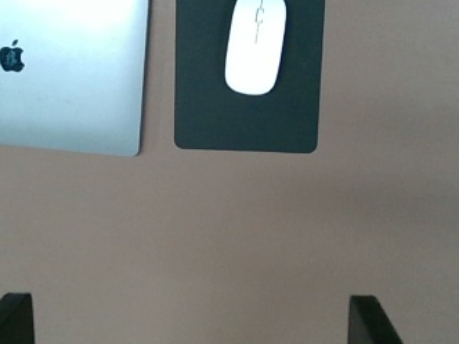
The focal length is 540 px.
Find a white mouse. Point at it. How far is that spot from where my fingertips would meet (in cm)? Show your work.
Where the fingertips would meet: at (190, 323), depth: about 16.4 cm
White mouse: at (261, 10), depth: about 57.5 cm
Forward = object depth - fingertip depth = 57.5 - 16.4 = 41.1 cm
Right of the fingertips: about 5.1 cm
Down from the fingertips: about -18.1 cm
Total distance = sqrt(forward^2 + right^2 + down^2) = sqrt(41.1^2 + 5.1^2 + (-18.1)^2) = 45.2 cm
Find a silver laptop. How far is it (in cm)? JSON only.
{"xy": [8, 51], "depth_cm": 60.2}
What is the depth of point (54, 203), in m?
0.64
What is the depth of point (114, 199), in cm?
63.3
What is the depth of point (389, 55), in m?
0.60
